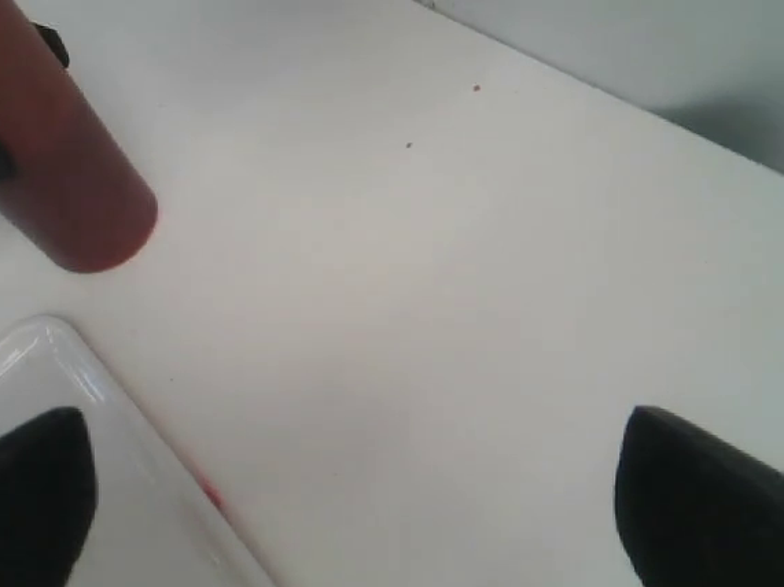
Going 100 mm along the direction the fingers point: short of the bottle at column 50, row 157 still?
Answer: yes
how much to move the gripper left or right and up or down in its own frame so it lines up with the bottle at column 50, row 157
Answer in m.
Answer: left 0.136 m and up 0.025 m
